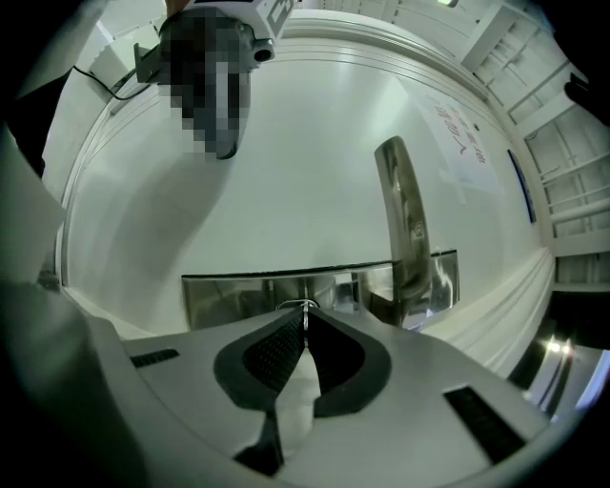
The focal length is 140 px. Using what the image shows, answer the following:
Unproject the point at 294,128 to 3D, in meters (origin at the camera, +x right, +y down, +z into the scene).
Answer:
(-0.015, -0.128, 0.141)

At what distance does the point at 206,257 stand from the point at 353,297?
14.5 centimetres

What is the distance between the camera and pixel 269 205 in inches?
5.41

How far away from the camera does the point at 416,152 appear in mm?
146

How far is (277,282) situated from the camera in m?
0.121

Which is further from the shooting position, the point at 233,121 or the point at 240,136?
the point at 240,136

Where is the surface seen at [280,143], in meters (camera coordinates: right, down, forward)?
(-0.028, -0.105, 0.139)

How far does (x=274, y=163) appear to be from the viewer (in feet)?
0.452

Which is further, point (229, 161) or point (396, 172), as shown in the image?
point (229, 161)

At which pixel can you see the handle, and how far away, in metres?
(405,230), 0.082 metres

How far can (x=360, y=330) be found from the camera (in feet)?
0.225

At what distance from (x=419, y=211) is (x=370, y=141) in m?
0.123

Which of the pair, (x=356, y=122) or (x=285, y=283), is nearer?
(x=285, y=283)

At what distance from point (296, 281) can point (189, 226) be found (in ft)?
0.408

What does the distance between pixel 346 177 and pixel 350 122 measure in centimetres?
8.1

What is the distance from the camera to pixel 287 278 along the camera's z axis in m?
0.121

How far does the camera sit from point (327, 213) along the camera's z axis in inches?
5.52

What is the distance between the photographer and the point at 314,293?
0.120 meters

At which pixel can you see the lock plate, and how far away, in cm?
(239, 298), 11.7 cm

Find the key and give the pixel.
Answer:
(305, 310)
